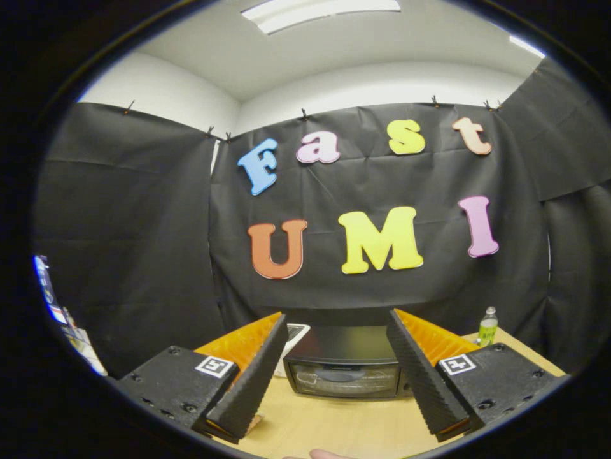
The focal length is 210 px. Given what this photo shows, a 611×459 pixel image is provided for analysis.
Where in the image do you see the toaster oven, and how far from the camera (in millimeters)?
(342, 370), 338 millimeters

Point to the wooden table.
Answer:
(333, 423)

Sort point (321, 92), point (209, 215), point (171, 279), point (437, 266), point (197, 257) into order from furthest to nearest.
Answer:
1. point (321, 92)
2. point (209, 215)
3. point (197, 257)
4. point (171, 279)
5. point (437, 266)

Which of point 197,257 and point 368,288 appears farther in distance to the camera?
point 197,257

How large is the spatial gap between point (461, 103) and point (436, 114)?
0.979 feet

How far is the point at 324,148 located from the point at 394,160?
0.39 meters

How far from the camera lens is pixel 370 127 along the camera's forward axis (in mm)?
1027

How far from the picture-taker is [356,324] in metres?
0.77

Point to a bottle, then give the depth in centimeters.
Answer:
(487, 326), 36.2 centimeters

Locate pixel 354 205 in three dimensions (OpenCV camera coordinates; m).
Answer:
(0.227, -0.129, 0.947)

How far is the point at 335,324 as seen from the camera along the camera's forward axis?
0.80m

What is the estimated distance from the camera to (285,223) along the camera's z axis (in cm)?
102.9

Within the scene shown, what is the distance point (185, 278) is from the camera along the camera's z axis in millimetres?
910

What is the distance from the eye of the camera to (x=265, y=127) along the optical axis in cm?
128.0

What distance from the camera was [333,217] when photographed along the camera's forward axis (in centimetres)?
96.3

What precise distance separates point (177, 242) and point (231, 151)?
32.01 inches

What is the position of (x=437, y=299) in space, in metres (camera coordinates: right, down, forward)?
(0.529, 0.328, 0.682)

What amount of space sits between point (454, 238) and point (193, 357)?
3.100 ft

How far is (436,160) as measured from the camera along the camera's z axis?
856mm

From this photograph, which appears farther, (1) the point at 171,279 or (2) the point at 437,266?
(1) the point at 171,279
